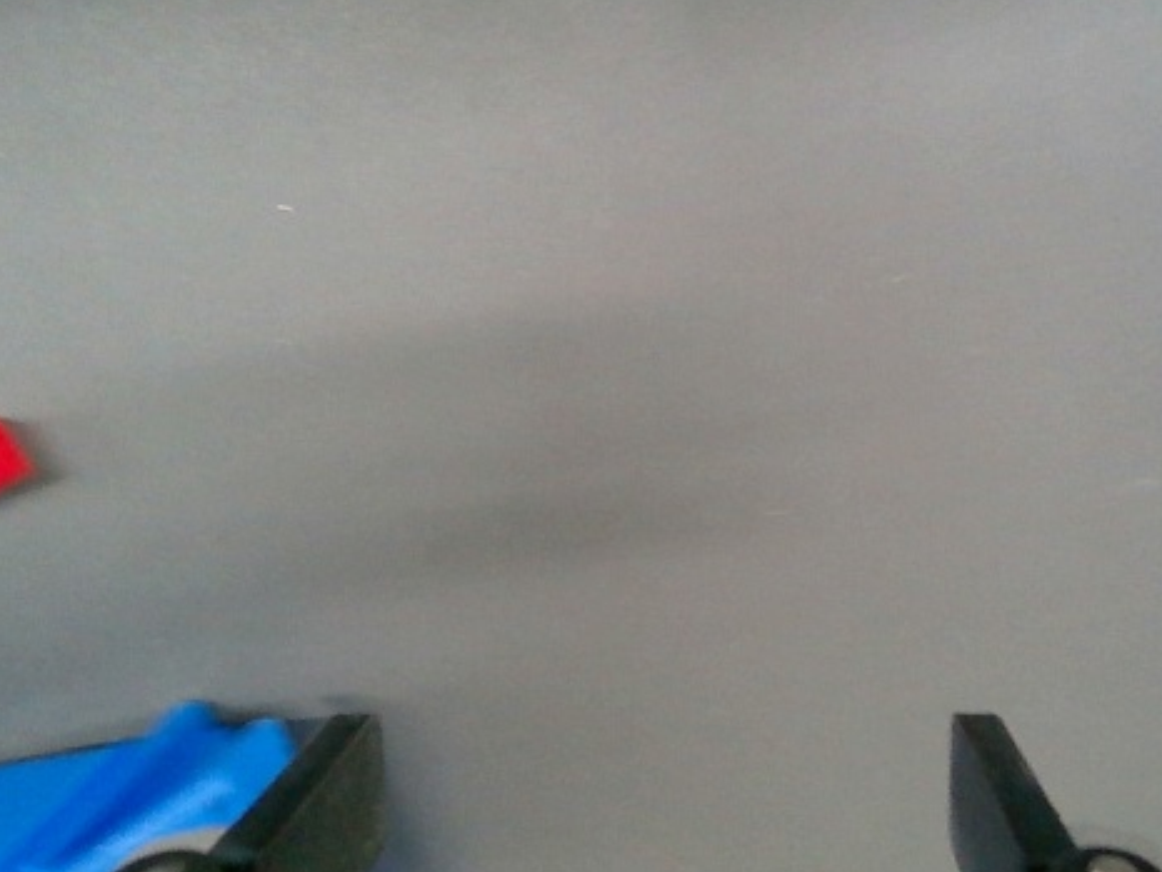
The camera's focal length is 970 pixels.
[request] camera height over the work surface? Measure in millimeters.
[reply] 465
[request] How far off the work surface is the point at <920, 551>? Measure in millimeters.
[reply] 0
